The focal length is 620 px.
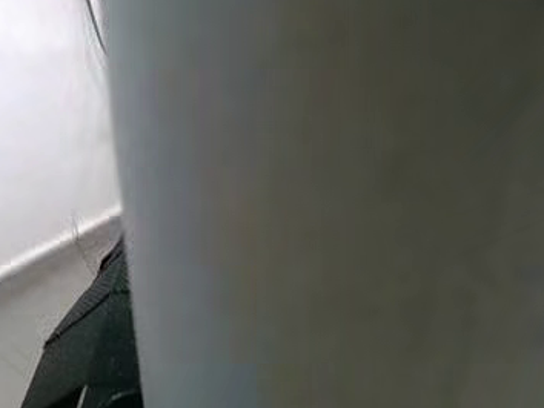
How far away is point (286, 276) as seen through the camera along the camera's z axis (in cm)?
5.4

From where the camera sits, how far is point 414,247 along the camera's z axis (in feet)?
0.17

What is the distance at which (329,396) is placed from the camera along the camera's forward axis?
0.06 m

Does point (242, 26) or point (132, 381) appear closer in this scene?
point (242, 26)

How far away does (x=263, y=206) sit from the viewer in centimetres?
5.1

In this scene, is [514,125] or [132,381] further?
[132,381]

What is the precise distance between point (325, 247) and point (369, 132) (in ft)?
0.03

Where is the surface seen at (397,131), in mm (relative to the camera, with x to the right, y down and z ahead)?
(9, -5, 46)

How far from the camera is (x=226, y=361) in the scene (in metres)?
0.06

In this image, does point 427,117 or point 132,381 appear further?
point 132,381

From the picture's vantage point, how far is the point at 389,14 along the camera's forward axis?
4.3cm

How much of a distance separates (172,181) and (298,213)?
1.2cm

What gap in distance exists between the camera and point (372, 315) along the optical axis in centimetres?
5.4

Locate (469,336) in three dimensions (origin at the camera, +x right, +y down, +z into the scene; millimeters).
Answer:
(17, 11, 54)

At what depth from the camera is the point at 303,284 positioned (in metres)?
0.05

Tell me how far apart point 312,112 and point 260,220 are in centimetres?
1.0

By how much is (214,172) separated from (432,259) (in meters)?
0.02

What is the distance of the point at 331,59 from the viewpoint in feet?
0.15

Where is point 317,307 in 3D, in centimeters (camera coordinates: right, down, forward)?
(0.4, 0.9, 5.4)
